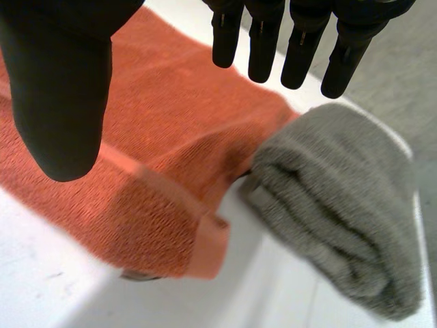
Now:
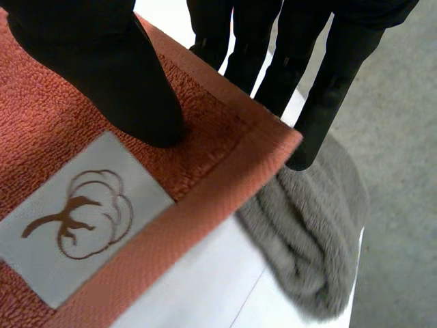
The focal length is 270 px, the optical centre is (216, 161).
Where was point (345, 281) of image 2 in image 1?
[411, 273]
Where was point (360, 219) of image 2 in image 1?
[408, 187]
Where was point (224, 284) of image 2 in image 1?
[279, 310]
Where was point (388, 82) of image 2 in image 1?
[395, 25]
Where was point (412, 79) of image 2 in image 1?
[422, 12]
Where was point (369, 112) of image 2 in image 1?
[384, 63]
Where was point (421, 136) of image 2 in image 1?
out of view
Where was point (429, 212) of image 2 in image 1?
out of view
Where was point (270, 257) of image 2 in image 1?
[319, 264]
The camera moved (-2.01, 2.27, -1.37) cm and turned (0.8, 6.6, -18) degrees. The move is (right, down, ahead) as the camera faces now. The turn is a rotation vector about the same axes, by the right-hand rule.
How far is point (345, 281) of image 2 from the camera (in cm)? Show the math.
Match in image 1: (411, 273)
Lens distortion: small
Corrected for the turn = (411, 273) rotated by (-0.8, -6.6, 18) degrees = (328, 317)
Disparity in y = 317 - 281 = 36 px
Pixels from centre = 317 - 161 = 156 px
Depth = (focal length · move down - pixels from centre · move ahead) / disparity = (270 · 2.27 - 156 · (-1.37)) / 36 = (612.9 - (-213.72)) / 36 = 826.62 / 36 = 23.0 cm
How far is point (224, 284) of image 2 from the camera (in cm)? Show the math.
Match in image 1: (279, 310)
Lens distortion: small
Corrected for the turn = (279, 310) rotated by (-0.8, -6.6, 18) degrees = (199, 321)
Disparity in y = 321 - 284 = 37 px
Pixels from centre = 321 - 161 = 160 px
Depth = (focal length · move down - pixels from centre · move ahead) / disparity = (270 · 2.27 - 160 · (-1.37)) / 37 = (612.9 - (-219.2)) / 37 = 832.1 / 37 = 22.5 cm
